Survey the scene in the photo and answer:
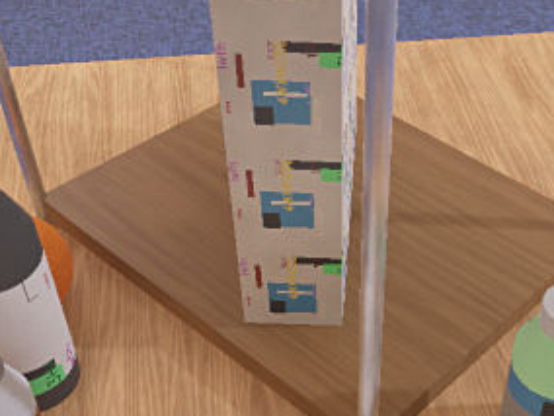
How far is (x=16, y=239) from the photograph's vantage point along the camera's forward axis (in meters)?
0.454

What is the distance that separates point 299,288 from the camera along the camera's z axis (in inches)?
20.25

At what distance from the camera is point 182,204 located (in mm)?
625

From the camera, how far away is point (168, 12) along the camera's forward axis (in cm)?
283.1

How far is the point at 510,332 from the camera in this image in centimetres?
54.2

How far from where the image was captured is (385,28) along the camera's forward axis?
1.010ft

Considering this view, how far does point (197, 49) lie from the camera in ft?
8.739

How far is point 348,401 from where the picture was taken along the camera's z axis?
488mm

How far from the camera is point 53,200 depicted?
634 millimetres
